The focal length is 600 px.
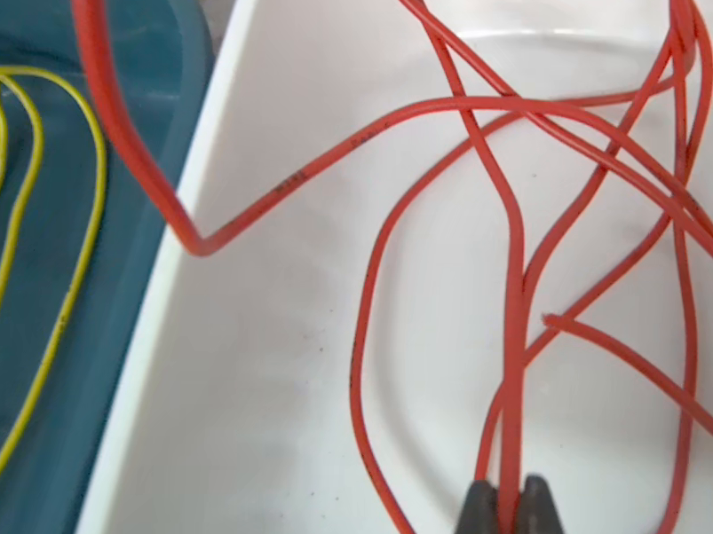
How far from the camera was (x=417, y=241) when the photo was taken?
191 millimetres

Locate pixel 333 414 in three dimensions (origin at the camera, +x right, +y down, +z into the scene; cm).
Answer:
(-0.4, 3.9, 18.8)

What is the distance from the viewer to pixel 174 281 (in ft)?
0.466

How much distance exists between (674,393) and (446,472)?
6.7cm

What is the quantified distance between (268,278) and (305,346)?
0.093 ft

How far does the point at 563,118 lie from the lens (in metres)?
0.181

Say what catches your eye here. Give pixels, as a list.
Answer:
- red cables (684,38)

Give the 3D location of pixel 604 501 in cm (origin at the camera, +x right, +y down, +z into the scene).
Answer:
(6.7, 5.9, 16.0)

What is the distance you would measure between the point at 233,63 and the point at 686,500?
156mm

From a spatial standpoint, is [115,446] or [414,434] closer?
[115,446]

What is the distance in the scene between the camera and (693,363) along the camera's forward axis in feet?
0.515

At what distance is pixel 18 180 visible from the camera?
0.811 ft

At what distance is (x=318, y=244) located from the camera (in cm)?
18.8

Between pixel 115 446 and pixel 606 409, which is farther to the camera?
pixel 606 409

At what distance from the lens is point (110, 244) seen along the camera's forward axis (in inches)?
9.04

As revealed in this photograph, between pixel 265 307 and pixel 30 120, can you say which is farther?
pixel 30 120

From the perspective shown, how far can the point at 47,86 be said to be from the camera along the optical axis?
0.794 feet
